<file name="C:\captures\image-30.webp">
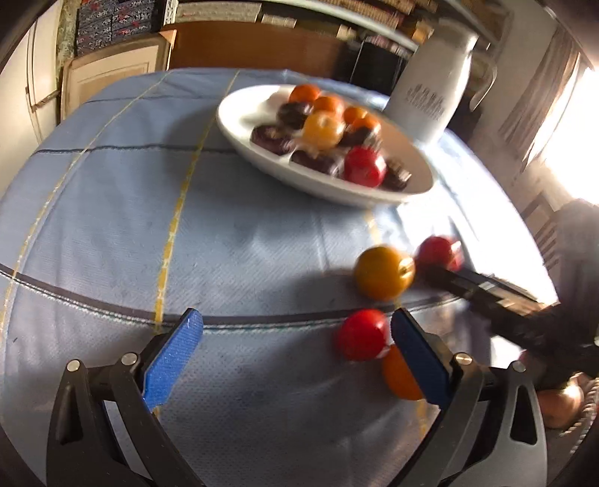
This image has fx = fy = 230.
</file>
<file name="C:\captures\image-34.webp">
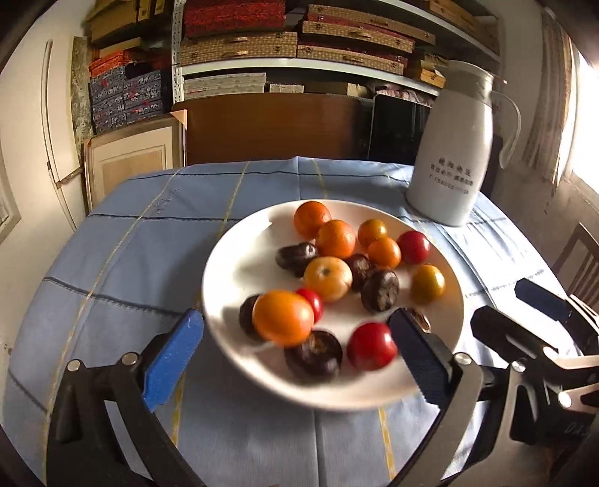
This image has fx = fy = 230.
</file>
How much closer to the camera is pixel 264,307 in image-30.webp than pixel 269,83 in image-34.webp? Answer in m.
0.767
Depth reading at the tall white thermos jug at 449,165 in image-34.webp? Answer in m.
0.299
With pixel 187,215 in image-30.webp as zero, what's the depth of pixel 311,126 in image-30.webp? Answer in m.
0.062
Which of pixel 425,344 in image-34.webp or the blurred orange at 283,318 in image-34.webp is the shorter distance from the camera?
pixel 425,344 in image-34.webp
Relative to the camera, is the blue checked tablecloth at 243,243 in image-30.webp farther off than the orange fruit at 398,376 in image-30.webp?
yep
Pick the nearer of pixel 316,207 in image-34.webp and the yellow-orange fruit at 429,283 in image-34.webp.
yellow-orange fruit at 429,283 in image-34.webp
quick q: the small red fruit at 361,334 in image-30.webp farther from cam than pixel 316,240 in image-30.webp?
nope
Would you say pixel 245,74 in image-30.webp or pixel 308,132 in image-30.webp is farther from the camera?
pixel 245,74 in image-30.webp
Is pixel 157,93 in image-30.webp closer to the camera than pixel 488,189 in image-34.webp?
yep
